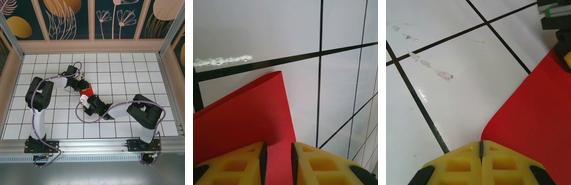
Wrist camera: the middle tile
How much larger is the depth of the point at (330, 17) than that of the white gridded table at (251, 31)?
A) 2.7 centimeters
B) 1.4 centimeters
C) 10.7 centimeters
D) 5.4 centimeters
D

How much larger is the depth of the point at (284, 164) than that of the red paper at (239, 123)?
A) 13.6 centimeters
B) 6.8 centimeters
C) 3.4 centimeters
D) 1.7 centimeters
C

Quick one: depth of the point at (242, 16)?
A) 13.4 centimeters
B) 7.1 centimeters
B

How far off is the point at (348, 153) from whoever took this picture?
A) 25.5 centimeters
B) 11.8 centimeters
A

